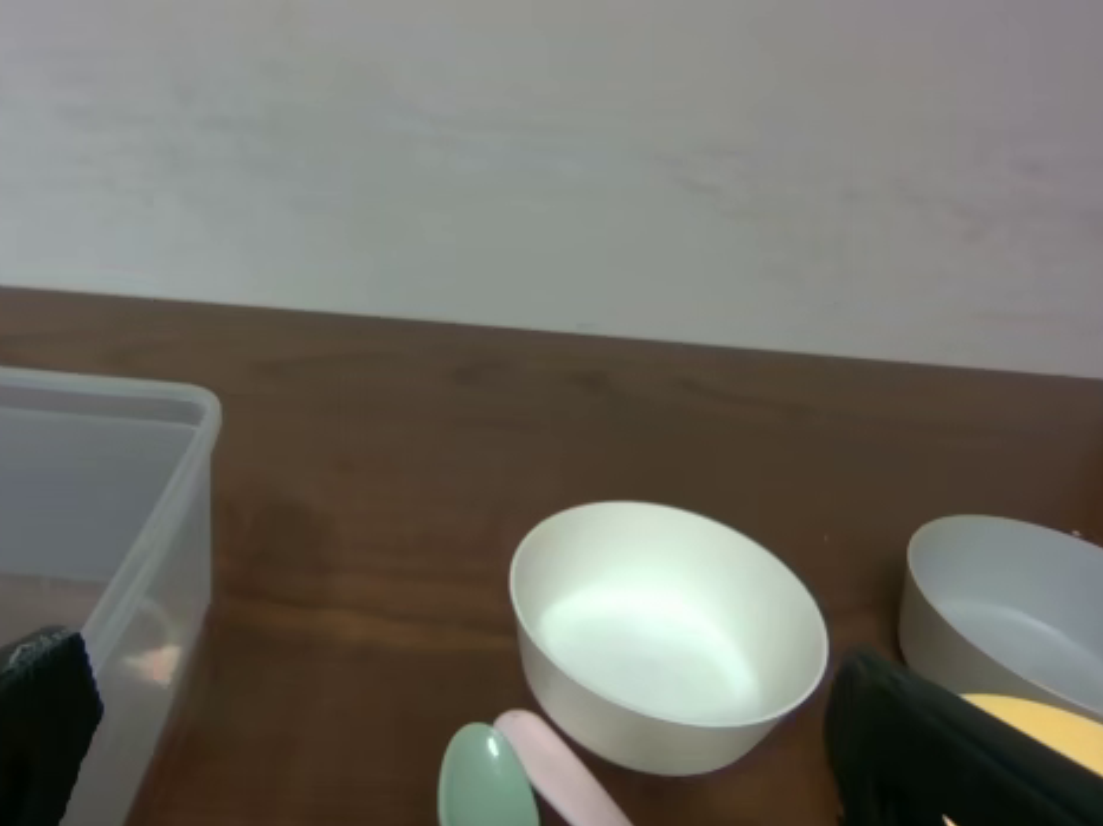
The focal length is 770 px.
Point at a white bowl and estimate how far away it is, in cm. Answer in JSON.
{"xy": [674, 638], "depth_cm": 33.9}
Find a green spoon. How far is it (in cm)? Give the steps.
Pixel: (490, 815)
Edge pixels: (440, 785), (527, 785)
Apparent size = 527 − 440 = 87 px
Real size ≈ 3.0 cm
Distance = focal length × real size / apparent size = 770 × 3.0 / 87 = 26.6 cm
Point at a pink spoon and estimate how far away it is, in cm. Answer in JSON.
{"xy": [563, 779], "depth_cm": 27.1}
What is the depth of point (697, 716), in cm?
30.4
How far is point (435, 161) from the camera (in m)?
0.538
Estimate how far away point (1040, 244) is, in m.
0.561
